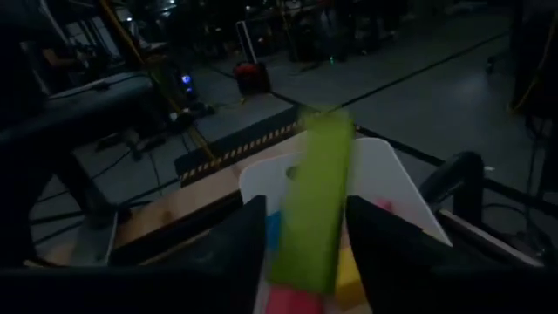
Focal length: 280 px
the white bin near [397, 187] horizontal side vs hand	Right.
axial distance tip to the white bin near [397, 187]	10.2 cm.
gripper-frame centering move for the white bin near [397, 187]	7.9 cm to the right, then 4.3 cm down.
